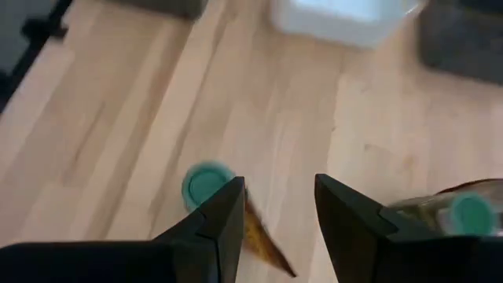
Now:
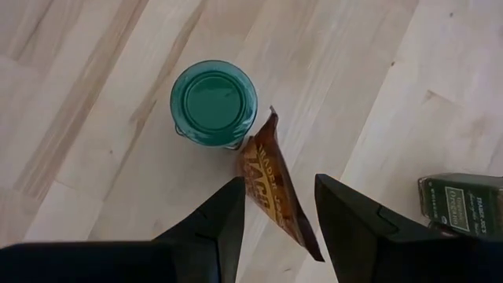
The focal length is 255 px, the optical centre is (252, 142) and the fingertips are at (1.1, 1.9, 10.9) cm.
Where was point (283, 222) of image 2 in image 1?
[268, 259]
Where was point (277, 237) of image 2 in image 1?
out of view
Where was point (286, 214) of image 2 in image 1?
[269, 252]
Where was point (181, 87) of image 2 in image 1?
[187, 181]
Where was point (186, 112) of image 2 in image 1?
[192, 196]
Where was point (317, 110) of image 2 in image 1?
[286, 175]
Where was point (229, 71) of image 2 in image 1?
[216, 166]
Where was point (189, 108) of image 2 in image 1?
[193, 193]
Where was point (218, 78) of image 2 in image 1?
[209, 172]
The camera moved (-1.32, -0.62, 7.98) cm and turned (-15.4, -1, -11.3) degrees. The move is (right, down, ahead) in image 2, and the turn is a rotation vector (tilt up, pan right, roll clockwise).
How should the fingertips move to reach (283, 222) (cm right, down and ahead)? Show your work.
Same point in image 1: (268, 259)
Lens distortion: small
With the camera's turn undone = (268, 259) rotated by (15.4, 1, 11.3) degrees = (256, 185)
Shift in y = 185 - 222 = -37 px
Pixels from centre = 185 - 142 = 43 px
Depth = (focal length * move down - pixels from centre * move ahead) / shift = (255 * (-0.62) - 43 * 7.98) / (-37) = (-158.1 - 343.14) / (-37) = -501.24 / (-37) = 13.5 cm
Right of the camera = (x - centre x) * depth / focal length = (283 - 252) * 13.5 / 255 = 1.6 cm
Down from the camera = (y - centre y) * depth / focal length = (222 - 142) * 13.5 / 255 = 4.2 cm
From the fingertips = (right, down, depth) - fingertips = (1.6, 4.2, 13.5) - (1.1, 1.9, 10.9) = (0.5, 2.3, 2.6) cm
Is that point where the fingertips would close? no
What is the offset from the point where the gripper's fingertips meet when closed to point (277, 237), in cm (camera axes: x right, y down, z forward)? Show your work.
Same point in image 1: out of view, so can't triangulate
Depth by eye ~ 23.8 cm
Right of the camera = (x - centre x) * depth / focal length = (277 - 252) * 23.8 / 255 = 2.3 cm
Down from the camera = (y - centre y) * depth / focal length = (237 - 142) * 23.8 / 255 = 8.9 cm
From the fingertips = (right, down, depth) - fingertips = (2.3, 8.9, 23.8) - (1.1, 1.9, 10.9) = (1.2, 7.0, 12.9) cm
Is that point where the fingertips would close? no
